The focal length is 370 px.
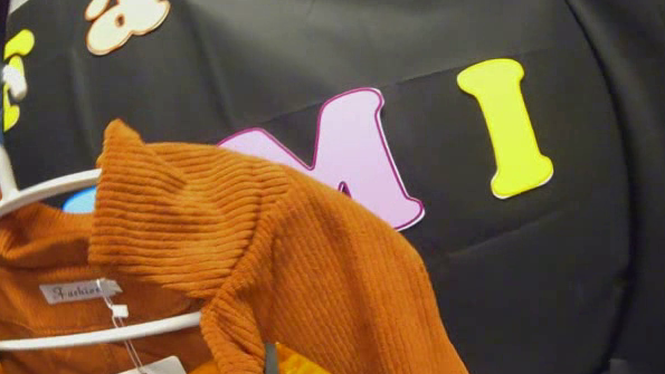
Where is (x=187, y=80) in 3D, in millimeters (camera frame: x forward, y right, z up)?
(647, -285, 246)

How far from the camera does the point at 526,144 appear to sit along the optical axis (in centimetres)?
61.9

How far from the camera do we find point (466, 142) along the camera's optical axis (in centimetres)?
62.2

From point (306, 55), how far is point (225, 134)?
0.234 metres

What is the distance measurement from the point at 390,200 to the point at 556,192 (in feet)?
1.161

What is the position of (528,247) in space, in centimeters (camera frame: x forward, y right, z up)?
(61.7, 39.1, -13.0)

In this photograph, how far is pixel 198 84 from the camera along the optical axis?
64.6cm

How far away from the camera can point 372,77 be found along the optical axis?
631mm

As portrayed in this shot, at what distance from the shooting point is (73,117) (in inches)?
25.49

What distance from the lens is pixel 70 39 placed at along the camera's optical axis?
642 mm

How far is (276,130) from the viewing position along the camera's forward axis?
63.1 centimetres

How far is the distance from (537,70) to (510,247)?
401mm

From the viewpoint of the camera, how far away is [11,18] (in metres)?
0.636

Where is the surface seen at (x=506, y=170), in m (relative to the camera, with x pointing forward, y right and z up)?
(0.619, 0.334, 0.034)

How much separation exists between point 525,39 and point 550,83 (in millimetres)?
114

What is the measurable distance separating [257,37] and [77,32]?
487 mm

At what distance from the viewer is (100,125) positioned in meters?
0.647

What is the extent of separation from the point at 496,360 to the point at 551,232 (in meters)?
0.311
